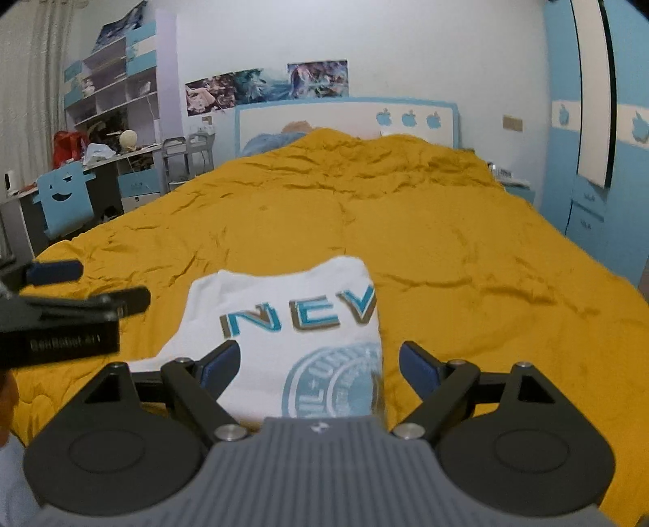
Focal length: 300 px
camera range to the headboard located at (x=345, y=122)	1.9 m
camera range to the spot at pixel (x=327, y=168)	1.5 m
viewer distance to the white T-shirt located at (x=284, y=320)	0.3 m
